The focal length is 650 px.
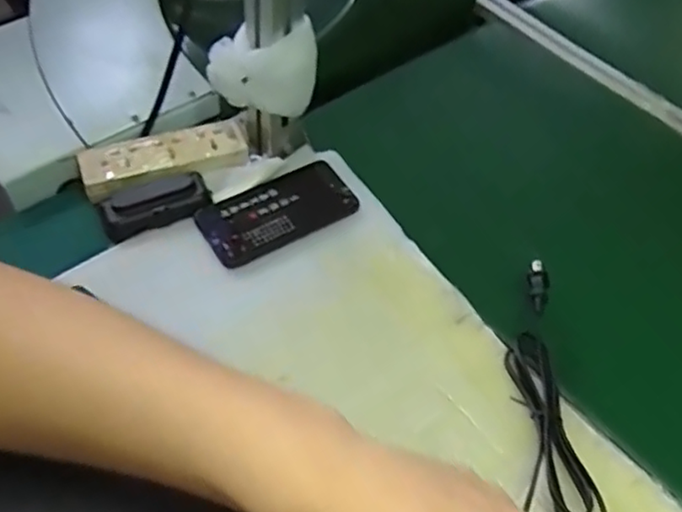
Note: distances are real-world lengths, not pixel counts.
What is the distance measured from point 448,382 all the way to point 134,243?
0.324 metres

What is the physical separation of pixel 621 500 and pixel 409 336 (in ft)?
0.691

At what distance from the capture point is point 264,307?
1.974ft

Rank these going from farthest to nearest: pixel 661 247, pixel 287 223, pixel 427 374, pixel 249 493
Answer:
pixel 661 247 → pixel 287 223 → pixel 427 374 → pixel 249 493

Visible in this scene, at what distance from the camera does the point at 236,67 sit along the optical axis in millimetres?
606

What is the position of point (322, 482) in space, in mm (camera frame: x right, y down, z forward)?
(-7, 76, 216)

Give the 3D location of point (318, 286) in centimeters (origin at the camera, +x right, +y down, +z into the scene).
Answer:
(-2.3, 2.9, 61.3)

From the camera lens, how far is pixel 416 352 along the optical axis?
58.1 cm

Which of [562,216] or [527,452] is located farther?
[562,216]

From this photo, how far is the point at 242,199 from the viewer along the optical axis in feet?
2.138

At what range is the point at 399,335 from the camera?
589 mm

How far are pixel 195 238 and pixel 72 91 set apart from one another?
0.453 m

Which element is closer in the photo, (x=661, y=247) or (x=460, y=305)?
(x=460, y=305)

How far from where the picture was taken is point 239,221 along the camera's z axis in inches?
25.04

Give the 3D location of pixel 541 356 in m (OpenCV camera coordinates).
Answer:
(0.176, 0.089, 0.578)

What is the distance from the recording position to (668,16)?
1.092 meters

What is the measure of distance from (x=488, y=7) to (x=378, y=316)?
0.562 m

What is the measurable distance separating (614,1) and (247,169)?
74.8 centimetres

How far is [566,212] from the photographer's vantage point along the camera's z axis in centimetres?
69.3

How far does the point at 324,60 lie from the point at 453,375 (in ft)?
1.460

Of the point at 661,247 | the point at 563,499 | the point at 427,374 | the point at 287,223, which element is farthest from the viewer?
the point at 661,247

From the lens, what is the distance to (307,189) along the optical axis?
66.1cm

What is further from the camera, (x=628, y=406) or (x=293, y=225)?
(x=628, y=406)
